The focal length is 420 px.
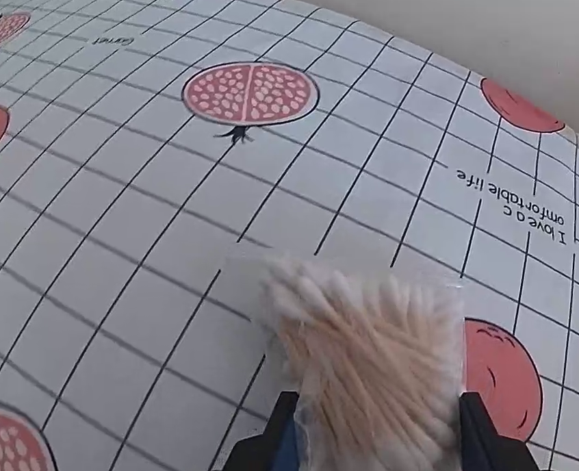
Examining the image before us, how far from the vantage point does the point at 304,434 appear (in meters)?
0.110

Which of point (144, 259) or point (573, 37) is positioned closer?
point (144, 259)

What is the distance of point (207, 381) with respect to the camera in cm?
13.3

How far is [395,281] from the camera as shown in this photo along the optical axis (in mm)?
129

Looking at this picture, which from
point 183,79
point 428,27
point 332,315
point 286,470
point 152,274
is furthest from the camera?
point 428,27

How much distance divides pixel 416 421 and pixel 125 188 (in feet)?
0.484

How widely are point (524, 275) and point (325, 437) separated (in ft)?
0.401

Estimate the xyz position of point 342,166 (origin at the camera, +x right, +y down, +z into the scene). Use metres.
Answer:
(0.024, -0.032, 0.193)

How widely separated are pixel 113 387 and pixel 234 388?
4.3 cm

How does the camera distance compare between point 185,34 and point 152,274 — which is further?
point 185,34

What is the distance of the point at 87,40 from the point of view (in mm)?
245

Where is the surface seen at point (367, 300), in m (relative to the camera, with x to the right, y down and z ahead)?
(0.023, 0.019, 0.120)

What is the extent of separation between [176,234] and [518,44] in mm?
294

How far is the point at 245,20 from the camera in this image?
0.266 metres

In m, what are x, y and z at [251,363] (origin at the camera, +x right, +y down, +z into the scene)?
(-0.014, 0.043, 0.138)

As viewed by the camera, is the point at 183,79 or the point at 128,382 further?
the point at 183,79

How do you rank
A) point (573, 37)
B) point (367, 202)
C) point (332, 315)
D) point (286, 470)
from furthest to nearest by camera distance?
point (573, 37), point (367, 202), point (332, 315), point (286, 470)

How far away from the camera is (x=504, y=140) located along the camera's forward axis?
0.224 metres

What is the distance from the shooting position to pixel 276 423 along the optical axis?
9.4 cm

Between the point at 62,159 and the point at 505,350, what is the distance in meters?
0.218

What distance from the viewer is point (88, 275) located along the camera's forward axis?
0.151m

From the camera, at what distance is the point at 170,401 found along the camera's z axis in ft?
0.419

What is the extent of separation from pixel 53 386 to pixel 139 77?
0.555 feet
